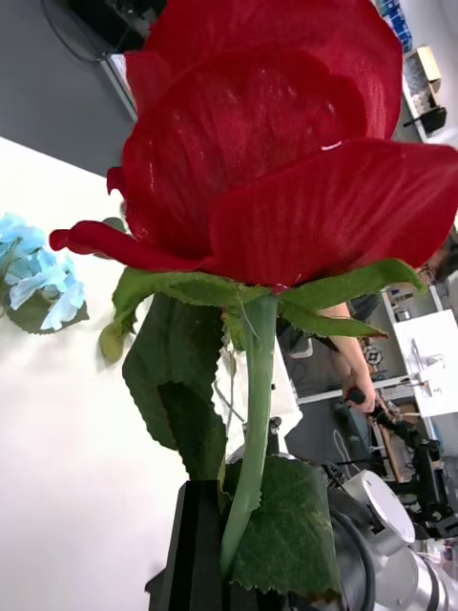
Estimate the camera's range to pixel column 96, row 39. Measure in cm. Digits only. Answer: 219.7
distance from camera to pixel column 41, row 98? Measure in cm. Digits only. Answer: 167.3
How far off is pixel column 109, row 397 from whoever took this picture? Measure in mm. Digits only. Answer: 525
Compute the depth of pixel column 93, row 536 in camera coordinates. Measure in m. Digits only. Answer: 0.439
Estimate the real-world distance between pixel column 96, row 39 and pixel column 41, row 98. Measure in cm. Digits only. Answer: 83.4
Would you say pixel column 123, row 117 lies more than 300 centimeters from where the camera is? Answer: no
